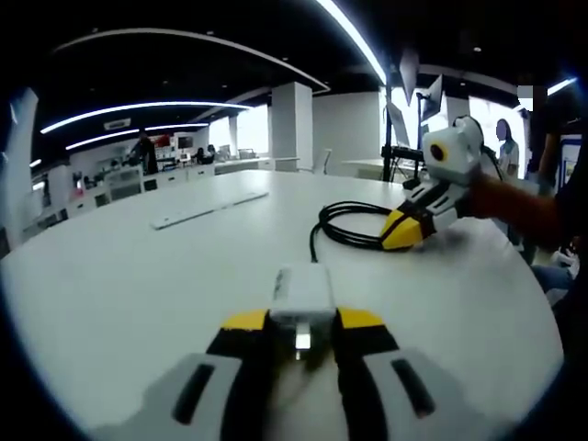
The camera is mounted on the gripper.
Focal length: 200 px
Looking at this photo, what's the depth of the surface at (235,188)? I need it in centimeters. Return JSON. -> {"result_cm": 58.3}
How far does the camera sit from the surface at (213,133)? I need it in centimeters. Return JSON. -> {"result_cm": 615.8}
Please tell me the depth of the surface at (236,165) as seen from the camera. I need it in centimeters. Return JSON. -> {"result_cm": 287.0}
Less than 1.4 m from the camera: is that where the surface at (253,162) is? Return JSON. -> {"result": false}
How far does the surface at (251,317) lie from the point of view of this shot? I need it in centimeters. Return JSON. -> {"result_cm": 9.1}
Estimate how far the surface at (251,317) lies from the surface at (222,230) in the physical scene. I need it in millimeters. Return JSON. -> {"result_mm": 210}
